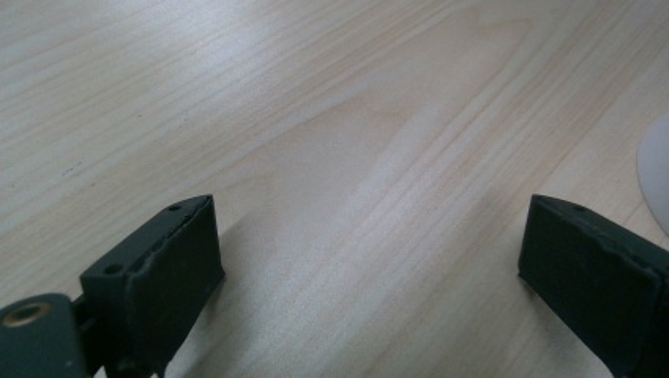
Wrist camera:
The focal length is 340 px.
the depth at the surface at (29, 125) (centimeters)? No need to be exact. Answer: roughly 13 centimeters
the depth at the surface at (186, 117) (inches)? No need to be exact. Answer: roughly 5 inches
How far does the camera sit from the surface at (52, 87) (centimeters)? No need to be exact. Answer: roughly 13 centimeters
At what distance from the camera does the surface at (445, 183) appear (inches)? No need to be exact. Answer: roughly 4 inches
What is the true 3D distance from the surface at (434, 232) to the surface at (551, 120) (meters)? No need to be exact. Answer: roughly 0.07 meters
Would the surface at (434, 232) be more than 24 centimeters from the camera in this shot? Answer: nope
